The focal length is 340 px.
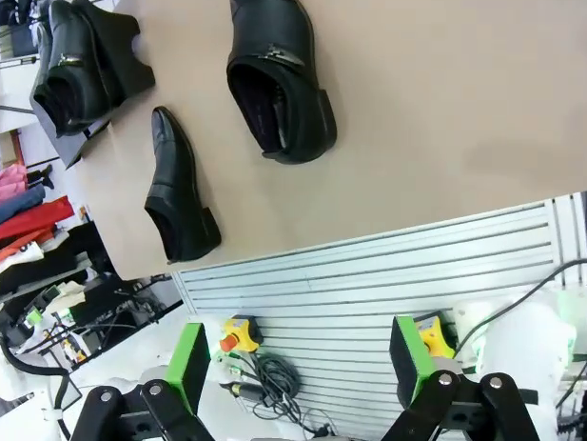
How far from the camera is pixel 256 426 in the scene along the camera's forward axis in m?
1.006

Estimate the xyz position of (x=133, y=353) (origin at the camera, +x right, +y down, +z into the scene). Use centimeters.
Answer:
(-55.8, 46.1, 105.7)

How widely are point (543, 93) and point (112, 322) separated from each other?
3.500 m

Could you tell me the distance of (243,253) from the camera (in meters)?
0.590

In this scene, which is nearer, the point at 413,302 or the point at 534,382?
the point at 534,382

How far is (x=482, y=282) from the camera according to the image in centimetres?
49.4

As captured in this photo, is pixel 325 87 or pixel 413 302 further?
pixel 413 302

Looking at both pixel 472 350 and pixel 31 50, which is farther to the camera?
pixel 31 50

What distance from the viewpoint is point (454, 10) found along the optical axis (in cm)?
28.3

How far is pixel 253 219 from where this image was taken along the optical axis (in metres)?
0.547

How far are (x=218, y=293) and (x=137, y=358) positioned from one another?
0.445 meters

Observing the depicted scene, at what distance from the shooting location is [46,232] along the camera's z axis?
1.643 metres

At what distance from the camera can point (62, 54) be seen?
45.6 centimetres

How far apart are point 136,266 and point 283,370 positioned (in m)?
0.481

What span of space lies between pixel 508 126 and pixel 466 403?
0.311 metres

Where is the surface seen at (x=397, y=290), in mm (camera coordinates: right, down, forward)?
(187, 126, 598)

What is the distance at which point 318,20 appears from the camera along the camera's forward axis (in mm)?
371

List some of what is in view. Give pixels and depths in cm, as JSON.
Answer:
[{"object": "stand", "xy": [127, 50], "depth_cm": 53.0}, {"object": "loose shoes", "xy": [180, 189], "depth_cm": 54.1}]
